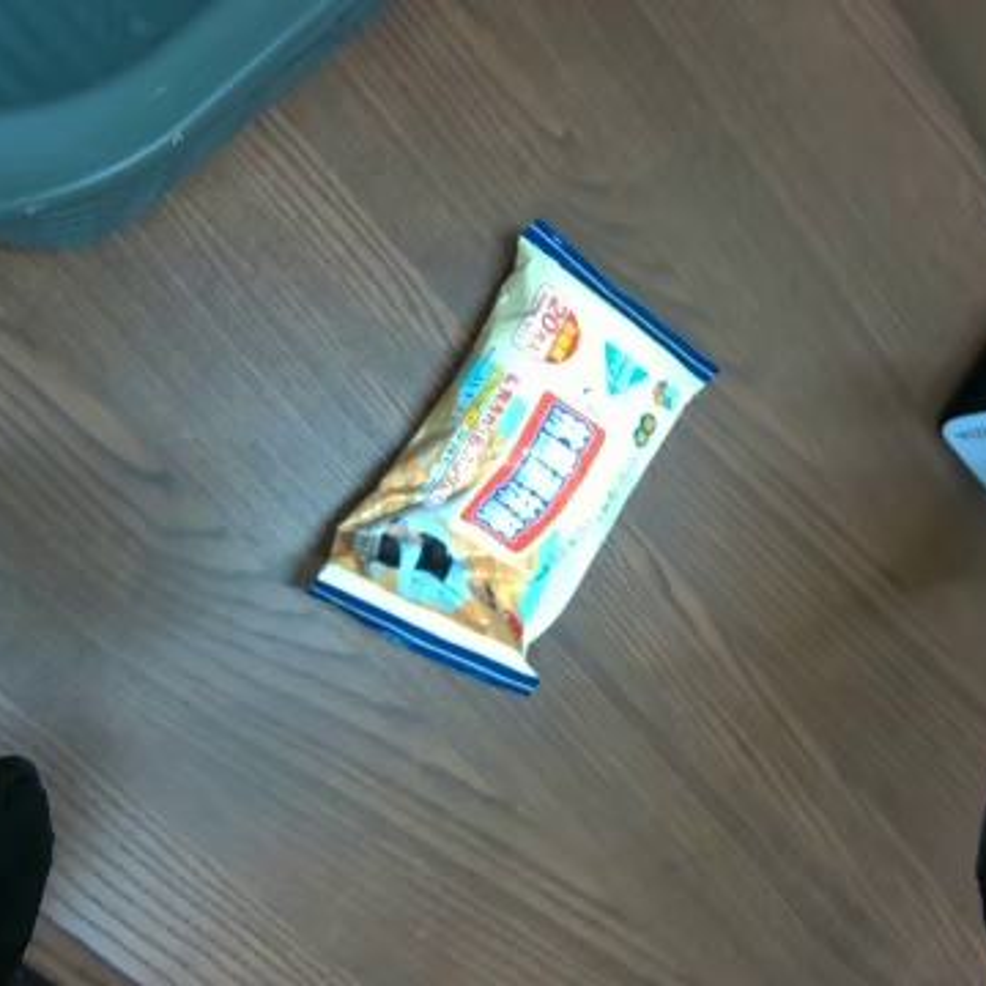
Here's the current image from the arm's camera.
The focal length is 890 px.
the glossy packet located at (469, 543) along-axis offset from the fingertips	0.33 meters
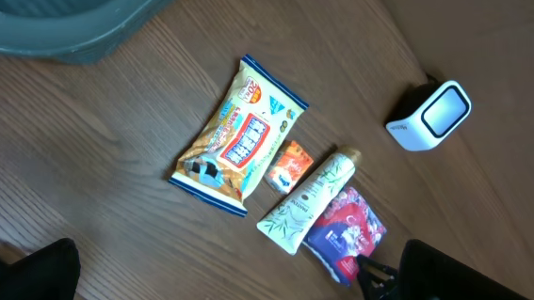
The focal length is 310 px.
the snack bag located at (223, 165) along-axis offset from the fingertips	0.33 meters
